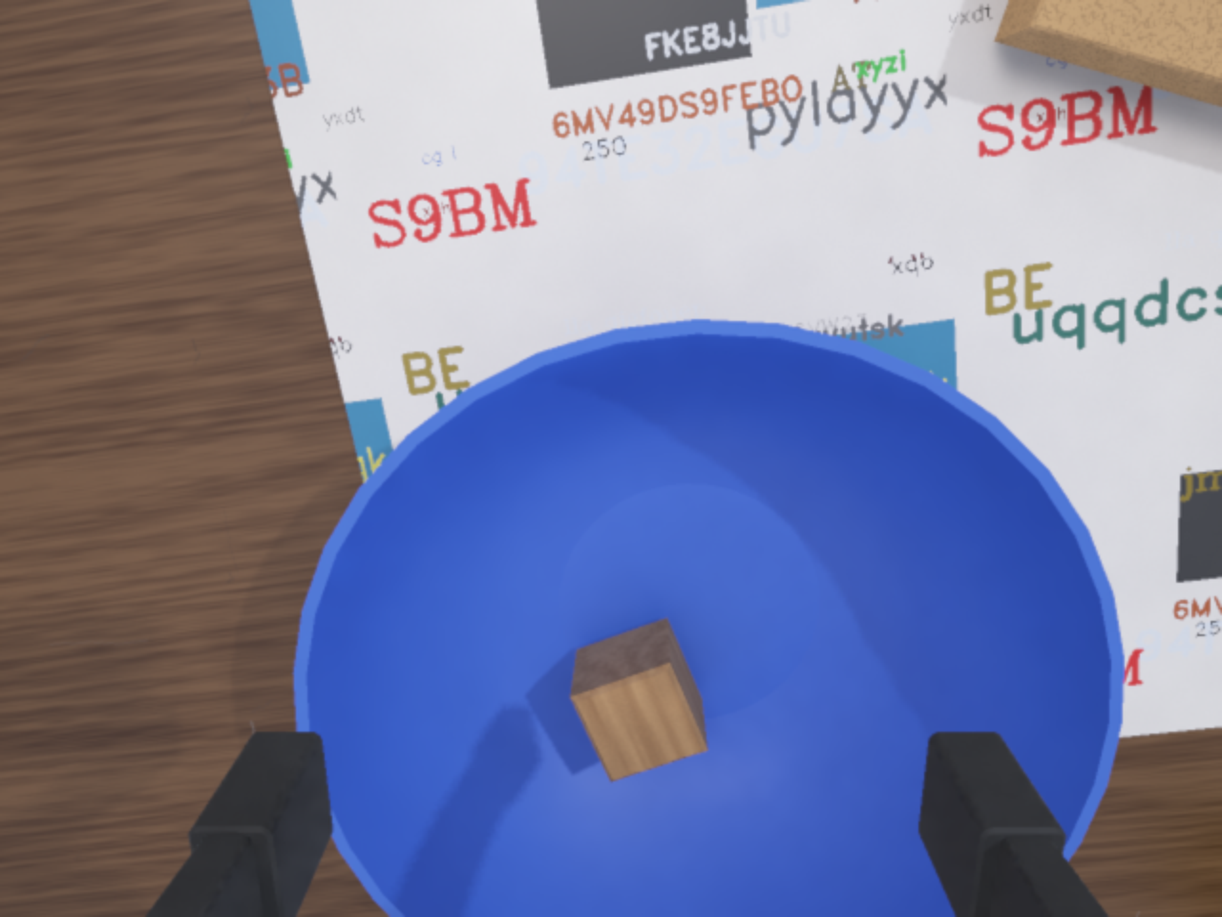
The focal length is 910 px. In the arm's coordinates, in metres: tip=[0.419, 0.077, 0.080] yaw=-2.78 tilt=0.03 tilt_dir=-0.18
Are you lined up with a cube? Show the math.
Cube: at (638, 700)
Where the gripper would land: (633, 487)
Offset right in the image: about 0.002 m
Offset up in the image: about -0.051 m
Image right, in the arm's axes = (cos(yaw), sin(yaw)) = (cos(-2.78), sin(-2.78)) = (-0.935, -0.354)
Image up, in the arm's axes = (-sin(yaw), cos(yaw)) = (0.354, -0.935)
Move = offset right * image right + offset up * image up = 0.002 * (-0.935, -0.354) + (-0.051) * (0.354, -0.935) = (-0.020, 0.047) m
Target = tip + move = (0.419, 0.077) + (-0.020, 0.047) = (0.399, 0.124) m
Distance to move = sqrt((-0.020)^2 + 0.047^2) = 0.051 m
Lined up (within 0.02 m)? 0.051 >= 0.02, so no
